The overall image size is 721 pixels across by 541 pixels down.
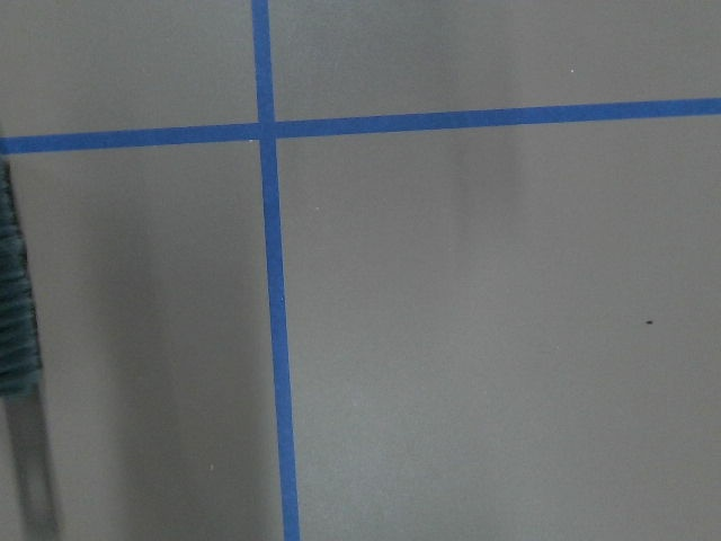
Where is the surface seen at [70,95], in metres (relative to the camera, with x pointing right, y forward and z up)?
(-0.174, 0.310, 0.103)

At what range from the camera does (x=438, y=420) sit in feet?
1.061

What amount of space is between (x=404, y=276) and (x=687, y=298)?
0.174 metres

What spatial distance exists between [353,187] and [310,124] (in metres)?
0.045

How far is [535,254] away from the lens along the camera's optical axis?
317mm

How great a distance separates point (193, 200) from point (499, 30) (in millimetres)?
209

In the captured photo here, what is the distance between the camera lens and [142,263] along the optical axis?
31.6 centimetres

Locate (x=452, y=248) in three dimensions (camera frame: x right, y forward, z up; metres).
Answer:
(0.055, 0.317, 0.012)

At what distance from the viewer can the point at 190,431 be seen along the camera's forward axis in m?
0.323

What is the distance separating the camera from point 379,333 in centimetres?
32.0

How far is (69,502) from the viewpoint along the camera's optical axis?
0.325 m

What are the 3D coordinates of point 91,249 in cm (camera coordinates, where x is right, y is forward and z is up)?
(-16.4, 31.6, 1.2)

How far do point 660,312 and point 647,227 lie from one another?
53 millimetres

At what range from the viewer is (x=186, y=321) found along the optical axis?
1.046 ft

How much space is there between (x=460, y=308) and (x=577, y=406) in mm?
96

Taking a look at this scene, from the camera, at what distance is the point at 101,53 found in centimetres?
30.8

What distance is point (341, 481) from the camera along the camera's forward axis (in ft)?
1.068

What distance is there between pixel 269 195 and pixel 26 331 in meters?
0.165
